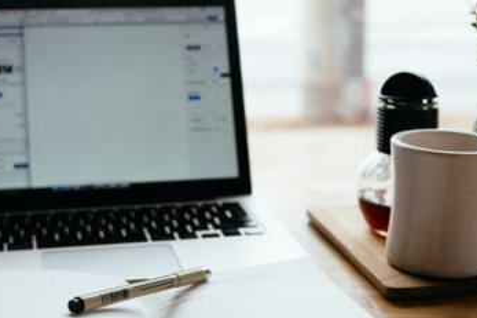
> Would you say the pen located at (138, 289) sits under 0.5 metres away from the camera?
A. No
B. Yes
A
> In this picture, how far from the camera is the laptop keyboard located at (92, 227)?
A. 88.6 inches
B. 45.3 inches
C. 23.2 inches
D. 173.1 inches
B
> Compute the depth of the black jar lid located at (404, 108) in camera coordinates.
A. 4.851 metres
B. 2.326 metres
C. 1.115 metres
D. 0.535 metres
C
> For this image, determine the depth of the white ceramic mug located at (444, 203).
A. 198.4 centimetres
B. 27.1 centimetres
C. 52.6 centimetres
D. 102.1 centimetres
D
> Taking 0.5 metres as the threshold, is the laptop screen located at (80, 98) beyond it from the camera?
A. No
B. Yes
B
